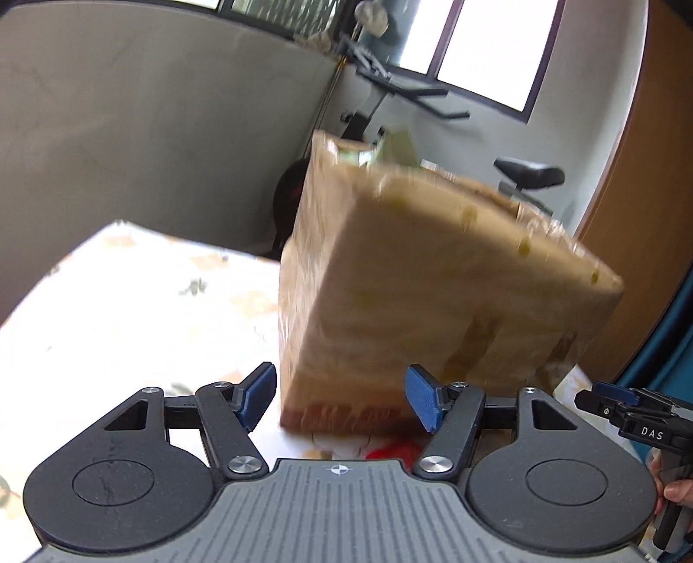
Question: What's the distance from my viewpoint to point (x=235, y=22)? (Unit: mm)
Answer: 898 mm

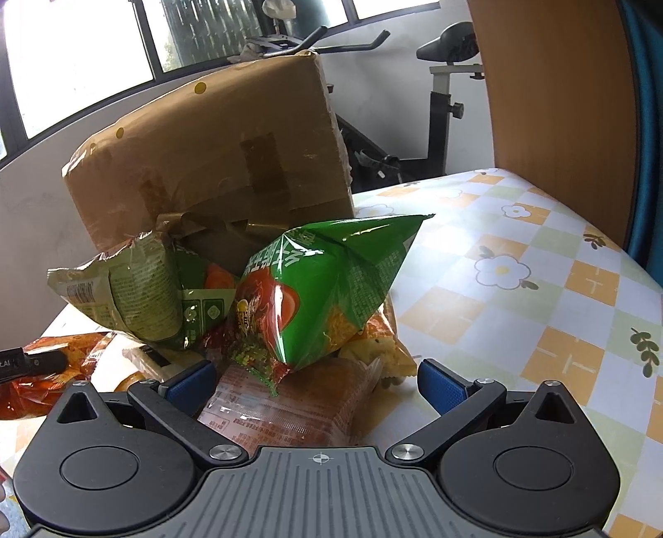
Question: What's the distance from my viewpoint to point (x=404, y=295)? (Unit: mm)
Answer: 294 mm

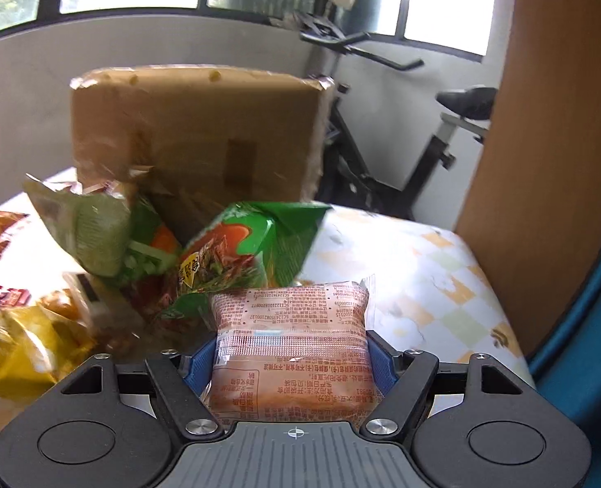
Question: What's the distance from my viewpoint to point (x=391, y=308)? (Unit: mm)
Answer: 372 mm

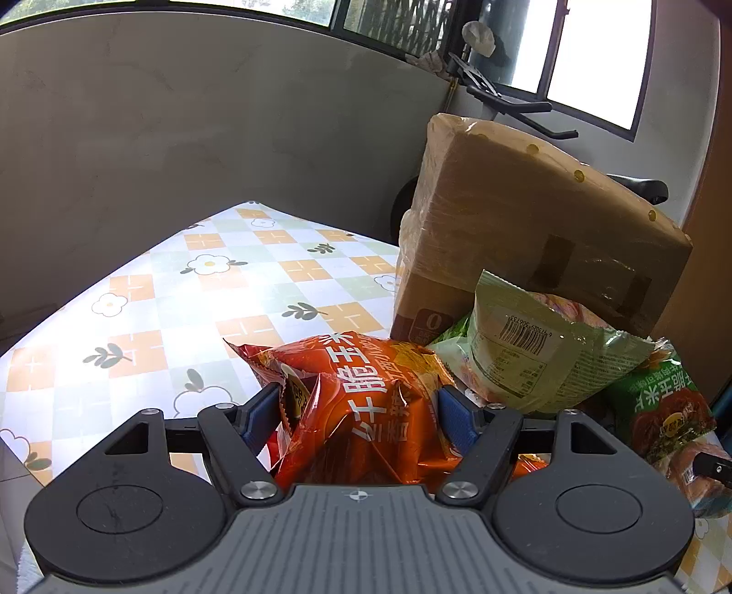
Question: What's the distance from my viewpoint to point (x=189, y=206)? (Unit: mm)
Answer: 1024 mm

